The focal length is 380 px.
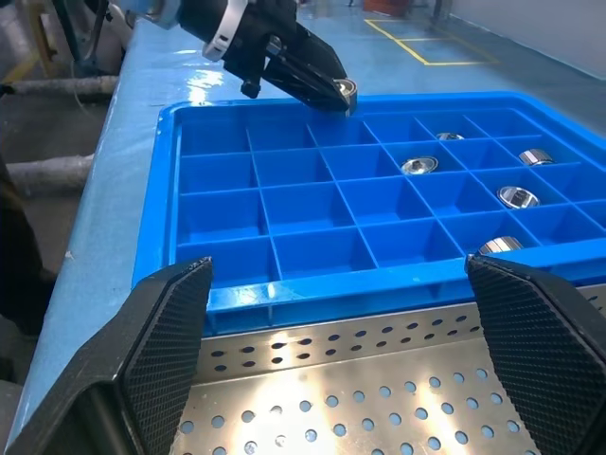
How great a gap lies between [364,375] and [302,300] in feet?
0.212

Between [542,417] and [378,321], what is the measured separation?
0.415 feet

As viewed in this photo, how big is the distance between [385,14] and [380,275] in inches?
37.91

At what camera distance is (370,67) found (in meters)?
0.646

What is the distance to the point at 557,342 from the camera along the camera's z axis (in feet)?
0.223

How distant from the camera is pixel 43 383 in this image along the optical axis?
204mm

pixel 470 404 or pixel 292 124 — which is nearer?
pixel 470 404

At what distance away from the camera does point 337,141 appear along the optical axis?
14.29 inches

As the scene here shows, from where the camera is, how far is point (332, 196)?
28.9 centimetres

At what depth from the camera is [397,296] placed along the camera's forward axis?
0.621 ft

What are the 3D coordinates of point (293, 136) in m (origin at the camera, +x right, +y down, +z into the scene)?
(-0.005, -0.087, 0.352)

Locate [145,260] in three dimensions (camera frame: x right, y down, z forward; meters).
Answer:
(-0.080, 0.017, 0.194)

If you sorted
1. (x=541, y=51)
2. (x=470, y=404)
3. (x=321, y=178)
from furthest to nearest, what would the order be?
(x=541, y=51) > (x=321, y=178) > (x=470, y=404)

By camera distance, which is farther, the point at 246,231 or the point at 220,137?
the point at 220,137

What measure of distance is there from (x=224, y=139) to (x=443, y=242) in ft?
0.685

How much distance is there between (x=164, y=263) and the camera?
0.186 m

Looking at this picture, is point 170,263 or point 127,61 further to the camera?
point 127,61

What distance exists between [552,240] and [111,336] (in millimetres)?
308

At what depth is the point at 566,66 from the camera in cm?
70.8

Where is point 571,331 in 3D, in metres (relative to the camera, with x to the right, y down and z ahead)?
(0.048, 0.018, 0.065)

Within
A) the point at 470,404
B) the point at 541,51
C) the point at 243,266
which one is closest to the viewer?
the point at 470,404

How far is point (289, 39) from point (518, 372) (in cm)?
26.2

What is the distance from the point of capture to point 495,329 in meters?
0.089
